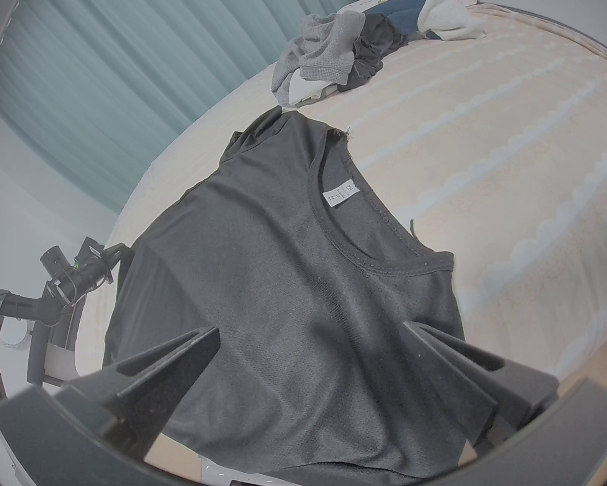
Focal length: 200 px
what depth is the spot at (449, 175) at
approx. 0.14m

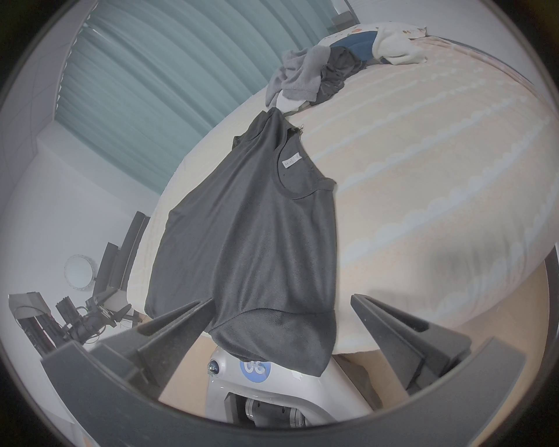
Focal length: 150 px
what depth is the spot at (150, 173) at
approx. 1.80m

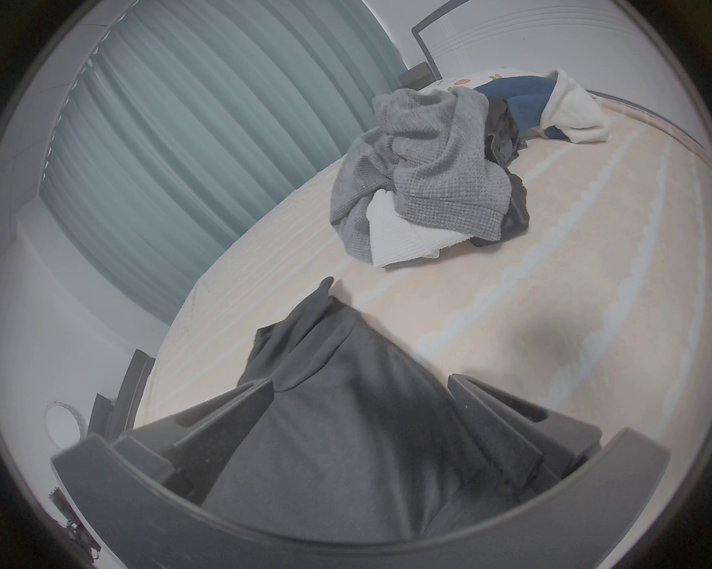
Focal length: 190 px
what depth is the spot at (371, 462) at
approx. 0.09m

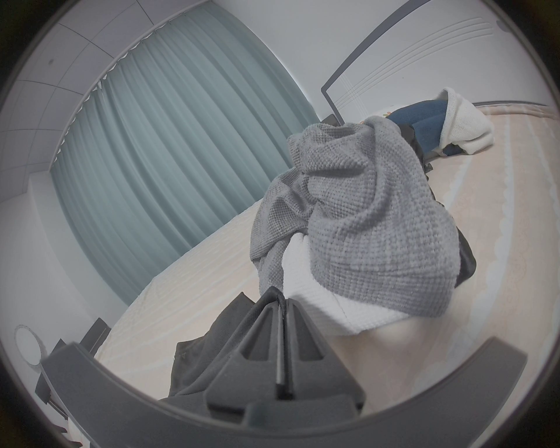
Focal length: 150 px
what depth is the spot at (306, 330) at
approx. 0.06m

